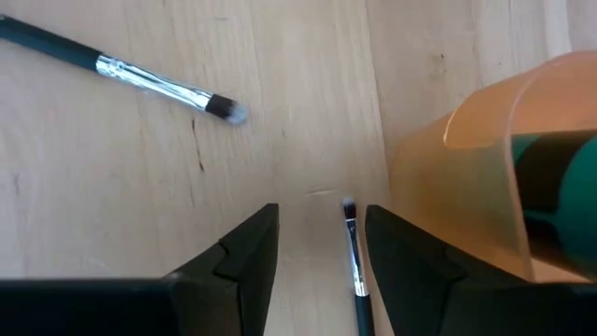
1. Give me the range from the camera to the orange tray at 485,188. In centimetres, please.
6.9
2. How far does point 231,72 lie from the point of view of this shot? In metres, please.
0.100
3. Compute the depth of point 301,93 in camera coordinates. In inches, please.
4.0
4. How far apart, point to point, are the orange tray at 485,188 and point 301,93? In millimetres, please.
61
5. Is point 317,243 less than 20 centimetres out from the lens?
yes
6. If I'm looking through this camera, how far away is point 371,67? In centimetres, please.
10.5
